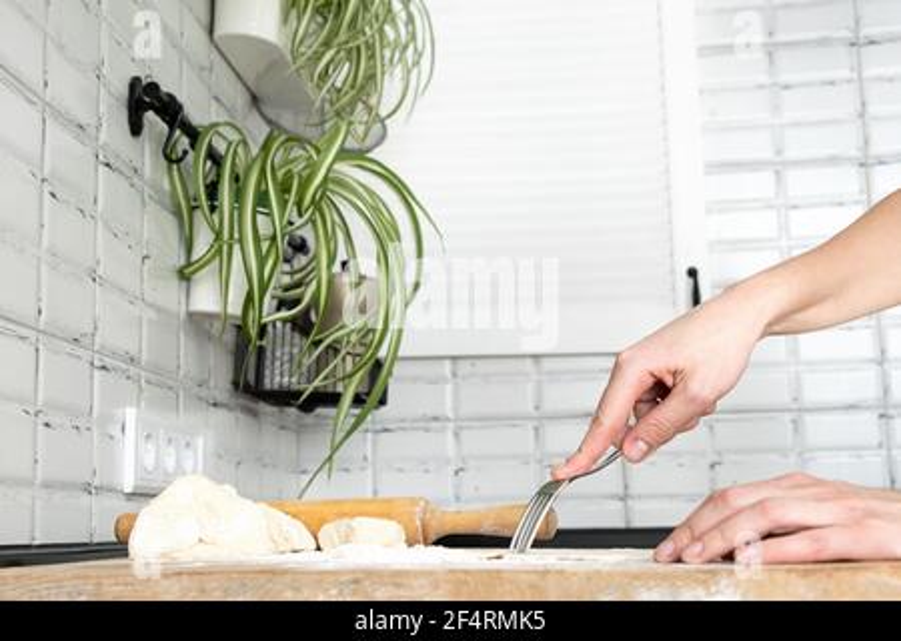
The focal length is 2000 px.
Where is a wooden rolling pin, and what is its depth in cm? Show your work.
Location: (401, 511)
Endpoints: (117, 519), (553, 519)
Size in pixels = 553 - 117 = 436 px
Physical size ≈ 35.0 cm
Distance = focal length · physical size / size in pixels = 2000 · 35.0 / 436 = 160.6 cm
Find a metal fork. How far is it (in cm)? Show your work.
Location: (545, 505)
Endpoints: (511, 541), (617, 449)
Size in pixels = √((617 - 511)² + (541 - 449)²) = 140 px
Physical size ≈ 10.6 cm
Distance = focal length · physical size / size in pixels = 2000 · 10.6 / 140 = 151.4 cm
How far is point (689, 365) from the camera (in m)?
1.51
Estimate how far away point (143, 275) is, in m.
1.85
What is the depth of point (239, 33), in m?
2.09
